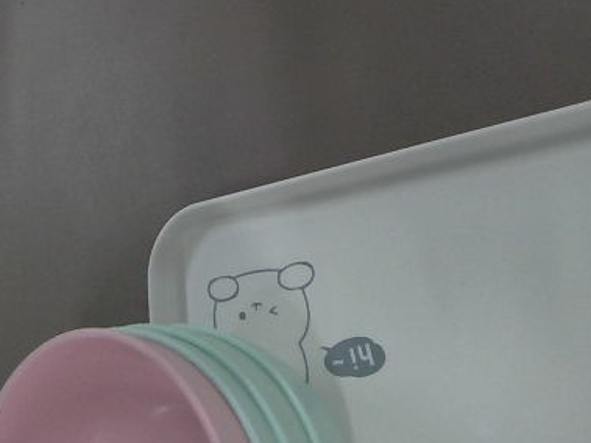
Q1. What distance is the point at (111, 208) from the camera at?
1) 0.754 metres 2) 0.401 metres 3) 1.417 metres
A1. 2

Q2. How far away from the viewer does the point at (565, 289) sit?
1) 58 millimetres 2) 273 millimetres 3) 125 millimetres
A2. 2

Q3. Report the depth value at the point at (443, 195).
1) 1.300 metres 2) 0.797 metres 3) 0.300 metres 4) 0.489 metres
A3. 3

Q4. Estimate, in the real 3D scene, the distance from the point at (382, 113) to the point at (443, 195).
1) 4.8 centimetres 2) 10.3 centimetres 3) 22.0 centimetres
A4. 1

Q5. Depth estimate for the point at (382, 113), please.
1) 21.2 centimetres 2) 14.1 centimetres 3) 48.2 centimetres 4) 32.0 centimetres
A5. 4

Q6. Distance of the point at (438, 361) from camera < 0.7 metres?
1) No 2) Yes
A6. 2

